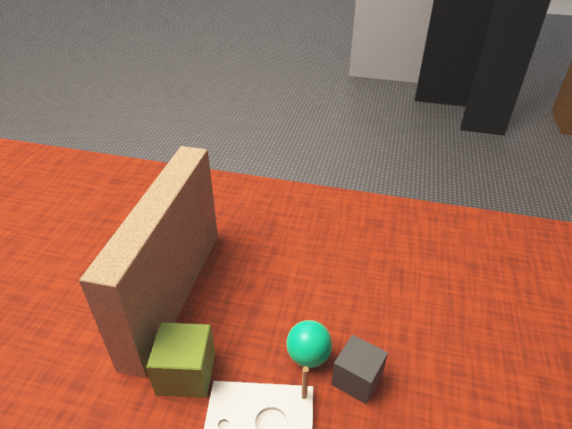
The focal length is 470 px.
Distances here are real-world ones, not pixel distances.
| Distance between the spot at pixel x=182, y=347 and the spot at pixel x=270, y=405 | 4 in |
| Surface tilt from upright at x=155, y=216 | 89° |
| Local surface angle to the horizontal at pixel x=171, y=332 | 0° |
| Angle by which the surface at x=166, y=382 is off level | 90° |
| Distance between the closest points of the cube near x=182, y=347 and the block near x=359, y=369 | 5 in |
